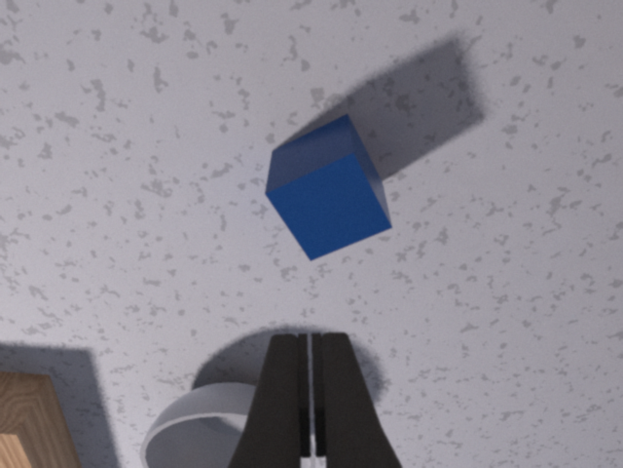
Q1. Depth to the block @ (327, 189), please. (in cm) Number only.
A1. 17

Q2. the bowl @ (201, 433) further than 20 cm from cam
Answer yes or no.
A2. yes

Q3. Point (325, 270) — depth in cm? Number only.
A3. 23

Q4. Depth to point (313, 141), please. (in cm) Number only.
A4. 18

